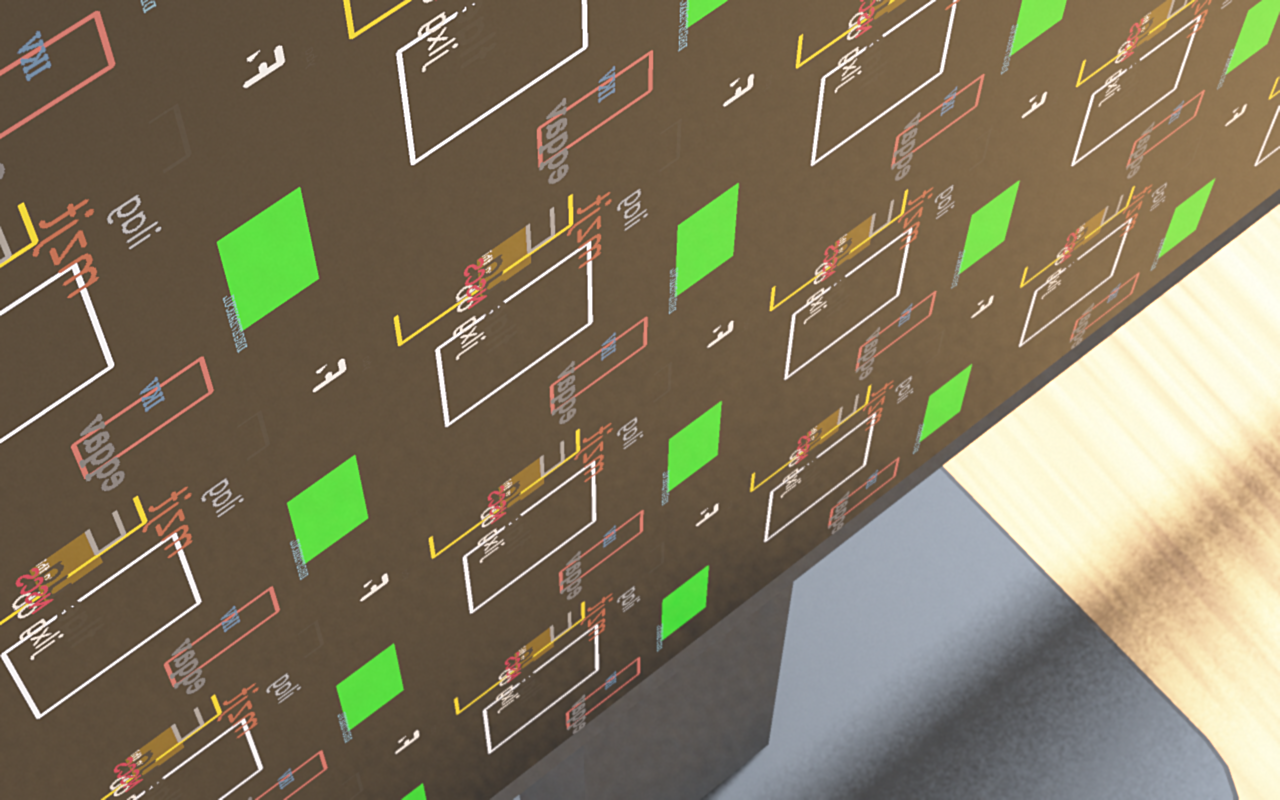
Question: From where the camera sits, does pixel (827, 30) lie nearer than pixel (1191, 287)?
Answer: Yes.

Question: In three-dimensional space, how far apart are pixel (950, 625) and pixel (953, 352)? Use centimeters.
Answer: 18.8

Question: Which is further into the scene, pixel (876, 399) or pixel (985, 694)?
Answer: pixel (985, 694)

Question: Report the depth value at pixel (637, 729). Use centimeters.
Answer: 52.7

